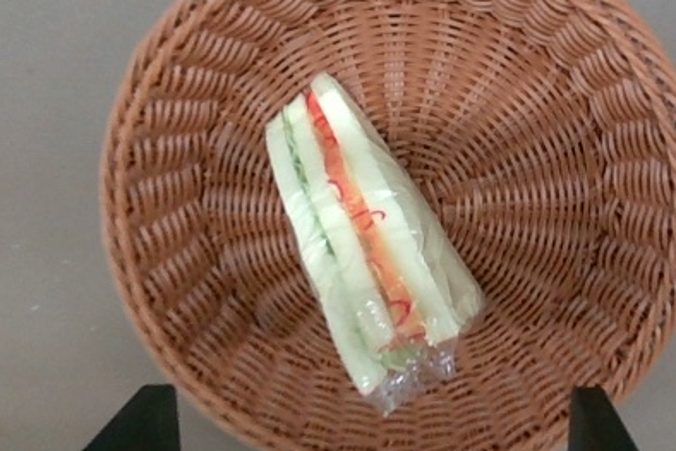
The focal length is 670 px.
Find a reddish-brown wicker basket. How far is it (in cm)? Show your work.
Location: (594, 107)
Edge pixels: (166, 372), (634, 15)
Size in pixels = √((634 − 166)² + (372 − 15)²) = 589 px
True size ≈ 28.7 cm
Distance from the camera = focal length × true size / size in pixels = 670 × 28.7 / 589 = 32.6 cm
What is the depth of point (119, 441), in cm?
12.1
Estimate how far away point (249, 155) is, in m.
0.353
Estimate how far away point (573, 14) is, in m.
0.304
